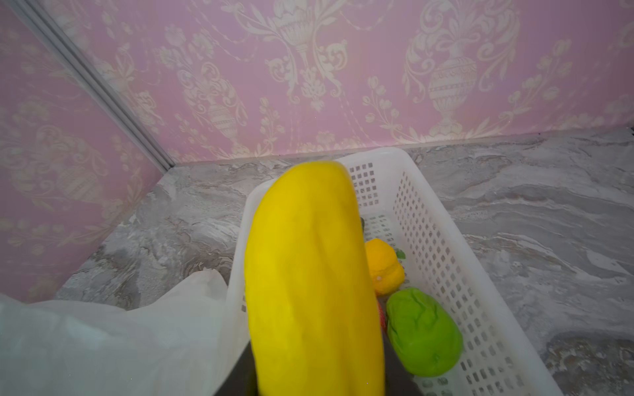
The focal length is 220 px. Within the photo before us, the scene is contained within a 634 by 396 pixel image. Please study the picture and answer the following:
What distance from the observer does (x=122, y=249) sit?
54.0cm

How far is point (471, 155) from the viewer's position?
444 mm

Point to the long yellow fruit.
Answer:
[309,274]

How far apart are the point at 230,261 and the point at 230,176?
0.274 meters

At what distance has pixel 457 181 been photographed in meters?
0.409

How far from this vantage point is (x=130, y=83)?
612 mm

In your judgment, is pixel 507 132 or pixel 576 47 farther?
pixel 507 132

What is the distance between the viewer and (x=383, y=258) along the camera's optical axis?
0.925 ft

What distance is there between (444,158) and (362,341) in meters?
0.477

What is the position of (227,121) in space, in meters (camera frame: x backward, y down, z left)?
(-0.622, -0.187, 0.255)

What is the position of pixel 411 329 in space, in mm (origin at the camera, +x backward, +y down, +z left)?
(-224, 129, -94)

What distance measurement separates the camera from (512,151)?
16.55 inches

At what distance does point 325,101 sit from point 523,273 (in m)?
0.446

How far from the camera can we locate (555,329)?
9.63 inches

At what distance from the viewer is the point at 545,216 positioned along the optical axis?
327mm

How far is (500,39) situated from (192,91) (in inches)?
26.24

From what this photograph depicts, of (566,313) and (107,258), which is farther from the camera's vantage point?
(107,258)

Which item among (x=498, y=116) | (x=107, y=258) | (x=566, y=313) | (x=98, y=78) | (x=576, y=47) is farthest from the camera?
(x=98, y=78)
